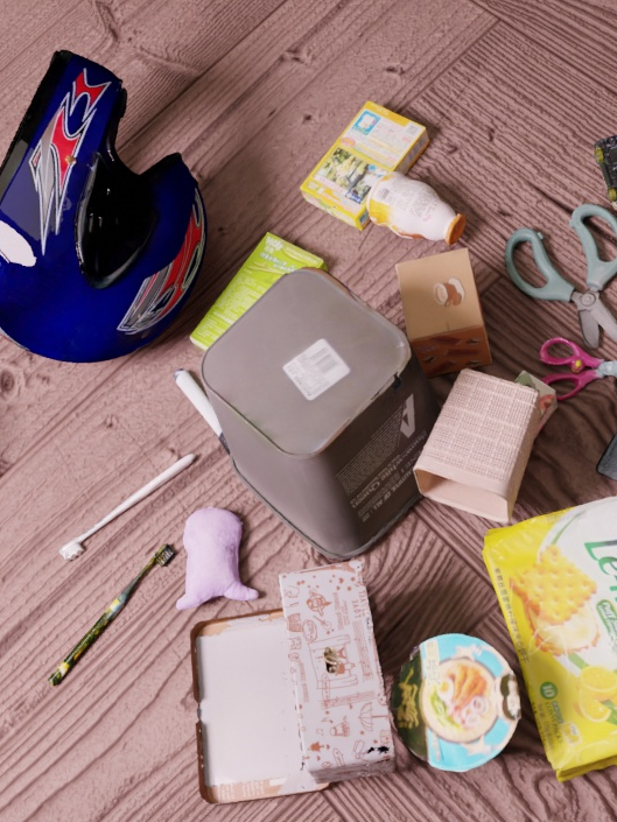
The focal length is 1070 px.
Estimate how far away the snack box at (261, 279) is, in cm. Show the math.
Edges: (191, 341), (317, 256)
Actual size across the view: about 17.3 cm
Apparent size = sqrt((317 - 191)^2 + (341 - 256)^2) = 152 px
Distance from the camera = focal length * actual size / apparent size = 1070 * 17.3 / 152 = 121.8 cm
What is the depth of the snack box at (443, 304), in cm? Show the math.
Edges: (429, 255), (454, 372)
Actual size across the view: about 12.3 cm
Apparent size = sqrt((454 - 429)^2 + (372 - 255)^2) = 120 px
Distance from the camera = focal length * actual size / apparent size = 1070 * 12.3 / 120 = 109.7 cm
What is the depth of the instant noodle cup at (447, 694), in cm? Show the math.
Edges: (457, 633), (458, 772)
Actual size across the view: about 12.2 cm
Apparent size = sqrt((458 - 457)^2 + (772 - 633)^2) = 139 px
Distance from the camera = focal length * actual size / apparent size = 1070 * 12.2 / 139 = 93.9 cm
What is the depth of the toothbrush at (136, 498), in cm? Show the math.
Edges: (62, 557), (197, 456)
Actual size across the view: about 18.3 cm
Apparent size = sqrt((197 - 62)^2 + (557 - 456)^2) = 169 px
Distance from the camera = focal length * actual size / apparent size = 1070 * 18.3 / 169 = 115.9 cm
